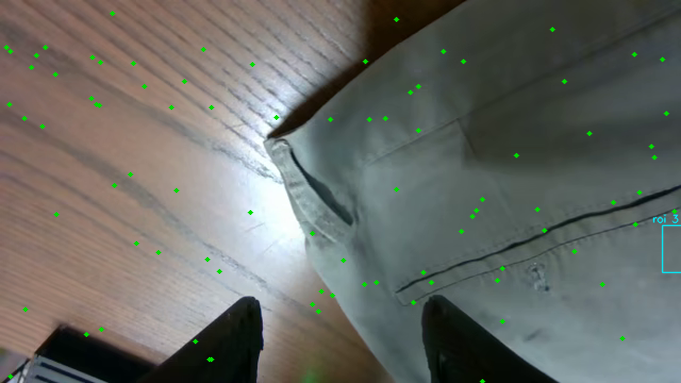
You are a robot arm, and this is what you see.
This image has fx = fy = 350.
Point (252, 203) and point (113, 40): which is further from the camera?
point (252, 203)

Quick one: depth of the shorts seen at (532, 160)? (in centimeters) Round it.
14 cm

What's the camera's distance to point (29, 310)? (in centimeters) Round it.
24 cm

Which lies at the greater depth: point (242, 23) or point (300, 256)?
point (300, 256)

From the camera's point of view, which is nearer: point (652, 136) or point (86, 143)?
point (652, 136)

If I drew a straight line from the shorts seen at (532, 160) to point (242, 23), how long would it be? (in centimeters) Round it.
13 cm

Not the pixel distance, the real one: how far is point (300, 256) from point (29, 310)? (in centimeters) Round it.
20 cm

